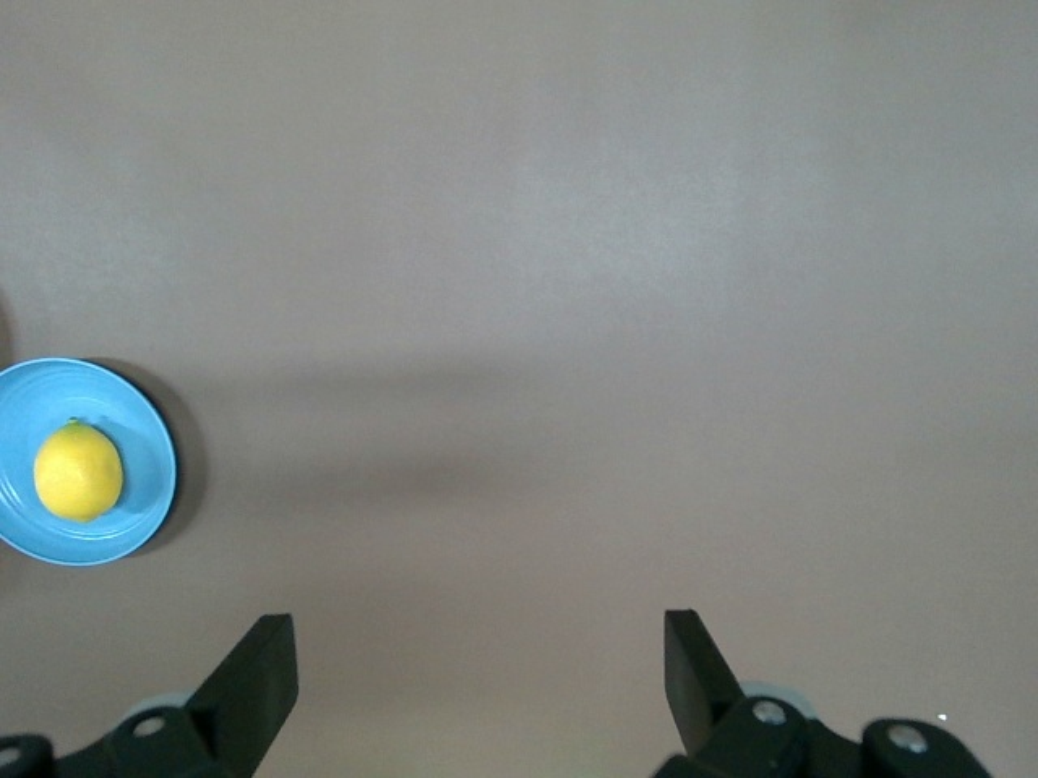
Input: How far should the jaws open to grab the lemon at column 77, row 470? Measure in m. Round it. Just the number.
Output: 0.08
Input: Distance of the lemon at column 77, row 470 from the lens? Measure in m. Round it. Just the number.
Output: 0.54
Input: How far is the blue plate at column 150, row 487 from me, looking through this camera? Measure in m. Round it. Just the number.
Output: 0.59
